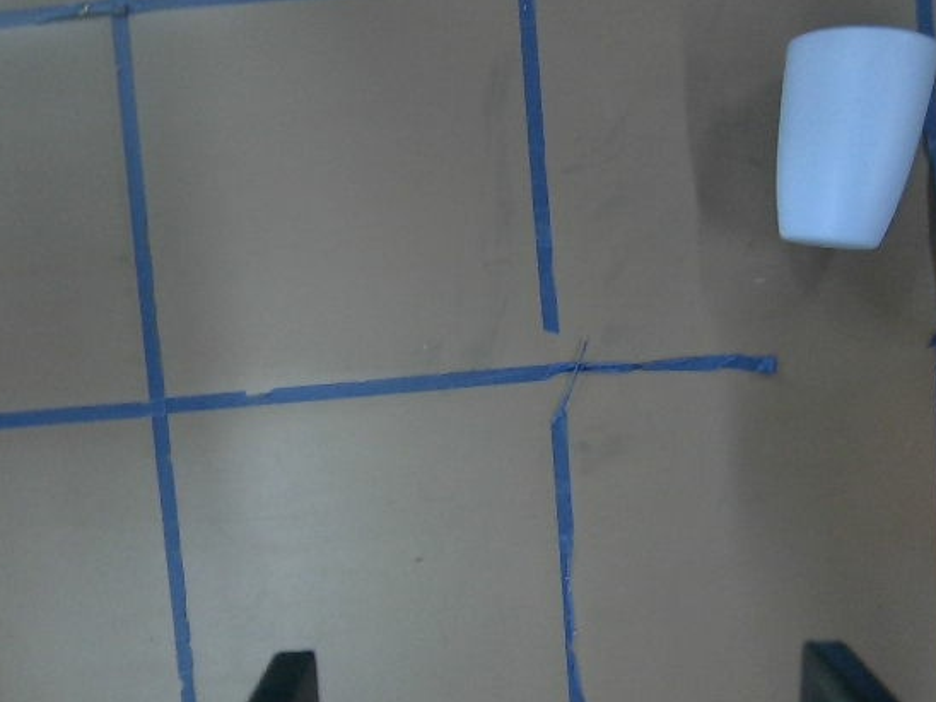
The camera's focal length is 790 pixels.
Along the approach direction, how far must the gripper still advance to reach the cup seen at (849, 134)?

28.3 cm

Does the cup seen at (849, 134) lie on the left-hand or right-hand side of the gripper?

right

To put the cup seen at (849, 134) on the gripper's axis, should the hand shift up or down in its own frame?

up

